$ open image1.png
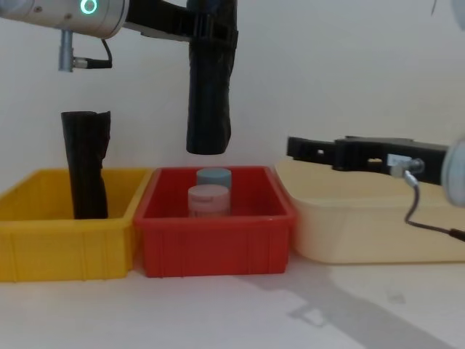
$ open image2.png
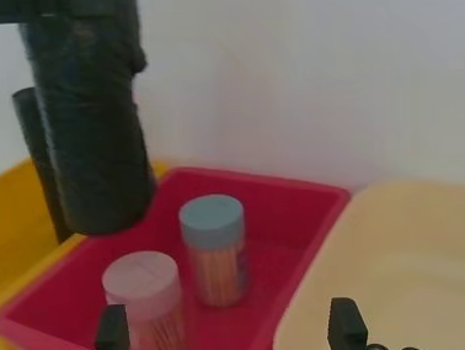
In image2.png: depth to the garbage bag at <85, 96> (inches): 8.7
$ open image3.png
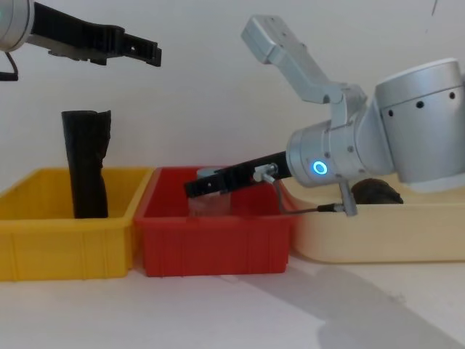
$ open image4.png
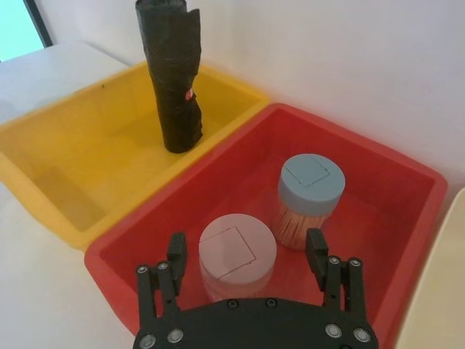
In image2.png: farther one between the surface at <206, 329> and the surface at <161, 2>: surface at <161, 2>
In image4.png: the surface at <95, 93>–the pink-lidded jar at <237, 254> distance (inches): 10.4
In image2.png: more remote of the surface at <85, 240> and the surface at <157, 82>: surface at <157, 82>
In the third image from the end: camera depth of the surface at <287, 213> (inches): 17.4
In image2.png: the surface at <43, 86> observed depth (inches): 8.7
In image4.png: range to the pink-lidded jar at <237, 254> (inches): 7.0
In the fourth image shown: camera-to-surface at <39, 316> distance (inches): 9.0
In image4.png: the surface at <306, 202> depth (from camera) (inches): 8.3
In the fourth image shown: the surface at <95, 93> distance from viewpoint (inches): 13.0
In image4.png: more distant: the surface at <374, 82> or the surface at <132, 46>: surface at <132, 46>
